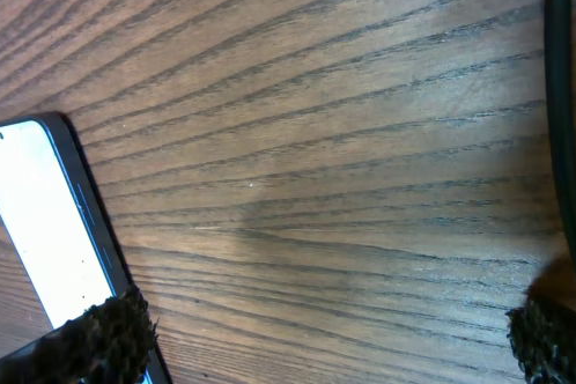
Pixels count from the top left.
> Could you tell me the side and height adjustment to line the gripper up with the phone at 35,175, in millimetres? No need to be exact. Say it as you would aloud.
Left one hundred thirty-two millimetres, up five millimetres
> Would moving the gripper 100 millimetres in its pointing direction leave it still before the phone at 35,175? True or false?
False
